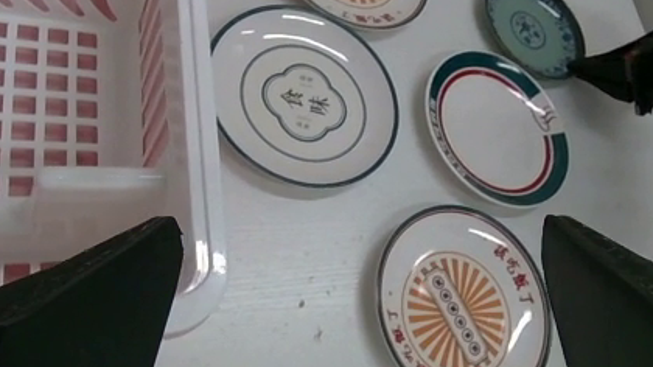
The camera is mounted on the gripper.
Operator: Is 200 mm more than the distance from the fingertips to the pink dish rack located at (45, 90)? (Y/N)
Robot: N
